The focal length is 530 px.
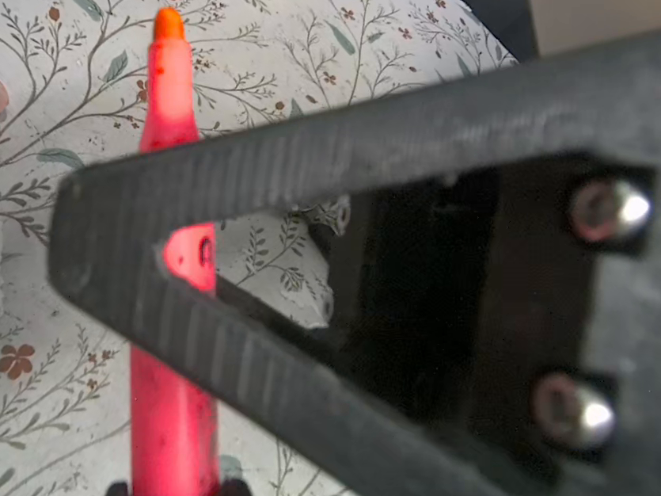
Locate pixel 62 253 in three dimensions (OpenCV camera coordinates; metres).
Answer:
(-0.033, 0.001, 0.060)

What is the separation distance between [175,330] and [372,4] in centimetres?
47.2

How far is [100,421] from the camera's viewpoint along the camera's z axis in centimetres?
20.2

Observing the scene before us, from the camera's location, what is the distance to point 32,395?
0.188 m

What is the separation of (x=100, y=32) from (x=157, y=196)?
273 mm

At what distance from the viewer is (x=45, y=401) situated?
0.191 m

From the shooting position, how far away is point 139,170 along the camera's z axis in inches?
2.37

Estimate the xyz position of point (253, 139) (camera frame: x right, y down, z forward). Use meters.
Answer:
(-0.009, -0.012, 0.062)

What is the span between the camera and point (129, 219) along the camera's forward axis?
61 millimetres

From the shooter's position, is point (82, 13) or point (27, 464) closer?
point (27, 464)

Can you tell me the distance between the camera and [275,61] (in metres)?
0.370

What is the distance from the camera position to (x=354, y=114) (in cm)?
6.4

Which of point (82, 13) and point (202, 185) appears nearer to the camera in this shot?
point (202, 185)

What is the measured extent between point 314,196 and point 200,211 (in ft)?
0.043

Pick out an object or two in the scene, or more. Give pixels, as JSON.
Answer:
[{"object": "pink-red pen", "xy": [176, 439]}]

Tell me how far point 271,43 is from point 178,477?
344 mm

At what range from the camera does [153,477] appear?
7.6 cm
